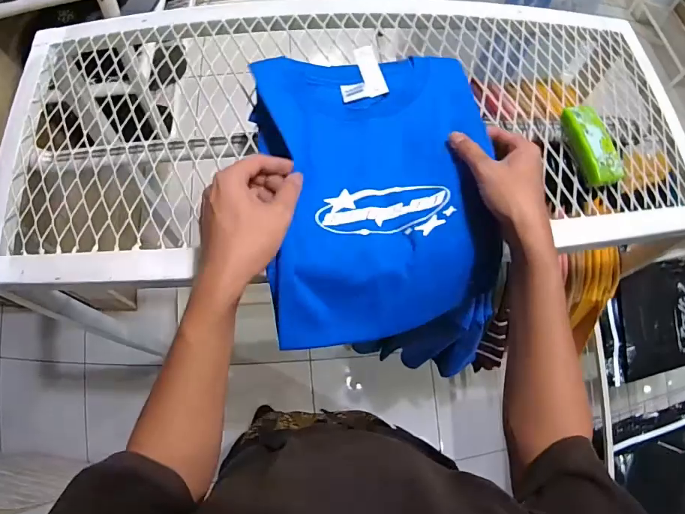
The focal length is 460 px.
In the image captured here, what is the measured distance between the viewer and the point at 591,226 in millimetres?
495

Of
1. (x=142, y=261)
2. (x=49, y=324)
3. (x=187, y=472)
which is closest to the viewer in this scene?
(x=187, y=472)

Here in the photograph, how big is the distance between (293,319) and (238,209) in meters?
0.129

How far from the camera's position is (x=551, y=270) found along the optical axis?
0.381 meters

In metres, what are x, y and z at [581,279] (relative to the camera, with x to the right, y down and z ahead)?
(0.404, 0.046, 0.712)

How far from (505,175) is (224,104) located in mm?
329

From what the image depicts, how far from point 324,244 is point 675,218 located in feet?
1.549

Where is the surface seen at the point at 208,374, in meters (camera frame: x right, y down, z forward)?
(-0.109, 0.099, 0.363)

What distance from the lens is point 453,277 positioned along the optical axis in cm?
47.0

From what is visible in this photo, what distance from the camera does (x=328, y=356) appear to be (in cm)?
144.5

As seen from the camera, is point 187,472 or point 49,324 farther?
point 49,324

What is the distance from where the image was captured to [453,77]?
50.6 cm

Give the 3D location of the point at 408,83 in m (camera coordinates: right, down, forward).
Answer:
(0.079, -0.203, 0.516)

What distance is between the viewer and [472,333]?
72.7 cm

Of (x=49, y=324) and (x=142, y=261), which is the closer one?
(x=142, y=261)

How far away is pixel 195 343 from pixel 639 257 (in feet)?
2.441

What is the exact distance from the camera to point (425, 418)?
1405 millimetres

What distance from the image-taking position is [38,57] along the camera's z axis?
513 millimetres

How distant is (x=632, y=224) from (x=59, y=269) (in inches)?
26.46

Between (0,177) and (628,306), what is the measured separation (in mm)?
1305

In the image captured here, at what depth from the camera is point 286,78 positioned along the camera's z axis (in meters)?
0.510

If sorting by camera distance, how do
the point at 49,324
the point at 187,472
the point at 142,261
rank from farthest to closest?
the point at 49,324 → the point at 142,261 → the point at 187,472
